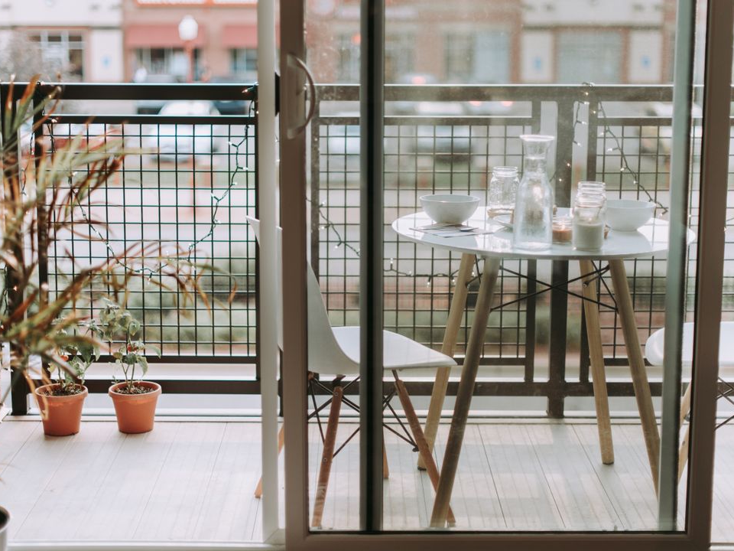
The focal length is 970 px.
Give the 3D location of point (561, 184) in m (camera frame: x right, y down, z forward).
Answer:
(0.46, -0.22, 2.29)

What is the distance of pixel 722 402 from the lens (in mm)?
2419

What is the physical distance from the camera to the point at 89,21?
360 inches

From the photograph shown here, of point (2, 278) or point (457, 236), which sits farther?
point (2, 278)

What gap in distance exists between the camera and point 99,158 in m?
2.04

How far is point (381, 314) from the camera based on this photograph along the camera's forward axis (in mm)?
2349

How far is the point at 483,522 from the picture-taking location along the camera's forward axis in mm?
2419

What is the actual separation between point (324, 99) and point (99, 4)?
7490 millimetres

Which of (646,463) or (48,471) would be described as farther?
(48,471)

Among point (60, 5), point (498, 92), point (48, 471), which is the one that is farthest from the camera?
point (60, 5)

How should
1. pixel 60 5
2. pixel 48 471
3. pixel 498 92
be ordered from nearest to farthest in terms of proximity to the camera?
pixel 498 92 → pixel 48 471 → pixel 60 5

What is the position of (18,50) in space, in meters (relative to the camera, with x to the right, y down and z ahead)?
(-2.20, -1.42, 6.07)

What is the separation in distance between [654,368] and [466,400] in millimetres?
473

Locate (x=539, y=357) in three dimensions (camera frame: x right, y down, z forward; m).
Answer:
(0.42, 0.20, 2.38)

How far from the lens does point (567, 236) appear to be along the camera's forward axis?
232 cm

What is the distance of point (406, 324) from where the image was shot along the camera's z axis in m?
2.35

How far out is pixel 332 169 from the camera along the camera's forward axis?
229 centimetres

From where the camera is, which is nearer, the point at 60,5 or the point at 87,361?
the point at 87,361

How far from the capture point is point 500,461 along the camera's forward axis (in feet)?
7.92

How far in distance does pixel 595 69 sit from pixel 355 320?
817mm

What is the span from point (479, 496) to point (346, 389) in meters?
0.42

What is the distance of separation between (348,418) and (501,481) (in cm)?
41

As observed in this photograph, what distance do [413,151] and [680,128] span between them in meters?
0.64
